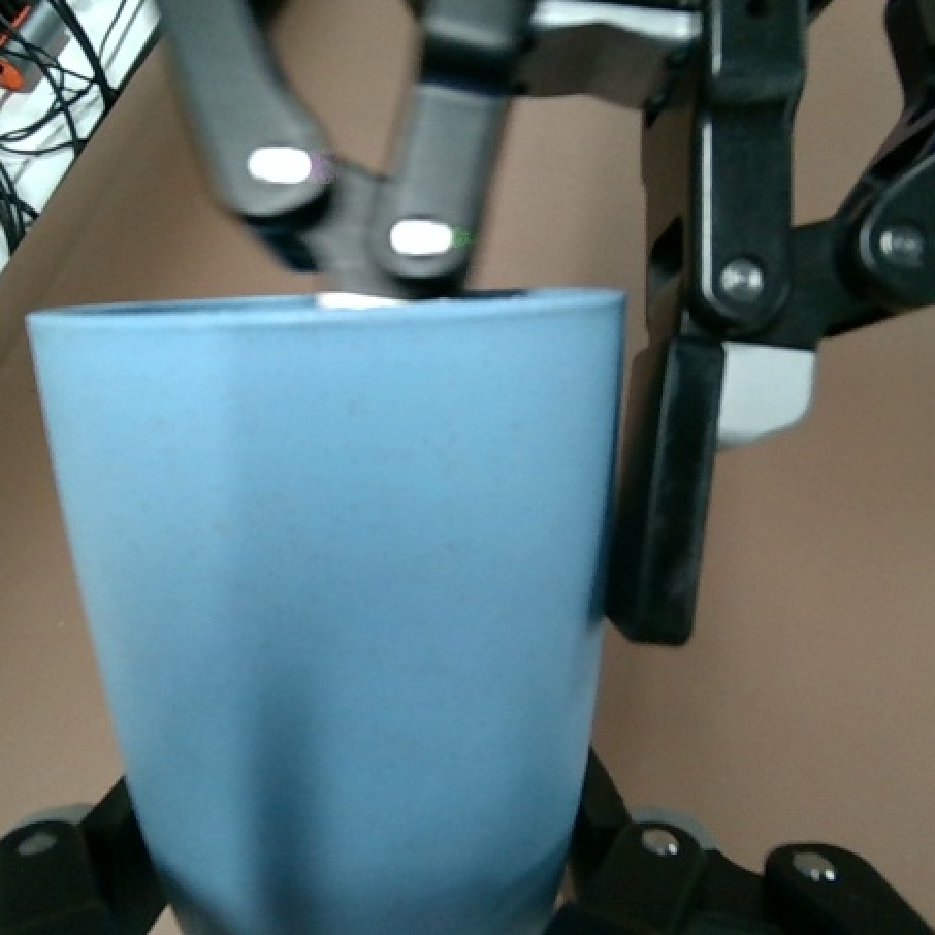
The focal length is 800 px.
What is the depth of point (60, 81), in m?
0.693
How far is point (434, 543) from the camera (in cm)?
8.5
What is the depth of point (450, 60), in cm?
9.2
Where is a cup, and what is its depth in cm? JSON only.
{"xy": [333, 510], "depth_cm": 8.1}
